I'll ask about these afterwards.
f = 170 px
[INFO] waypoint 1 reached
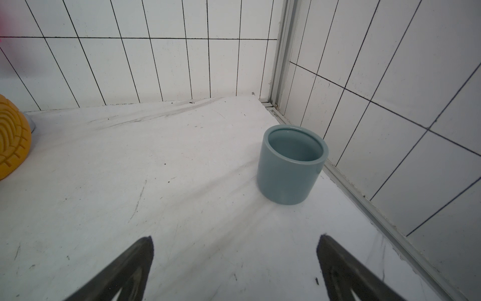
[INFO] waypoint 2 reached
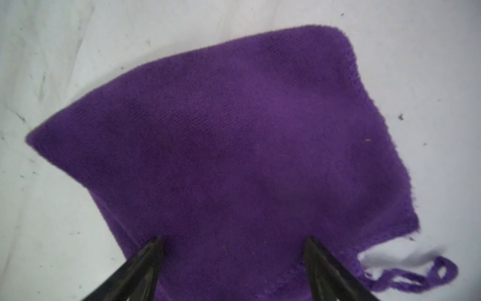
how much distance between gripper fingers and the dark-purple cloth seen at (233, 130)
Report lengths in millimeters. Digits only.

61

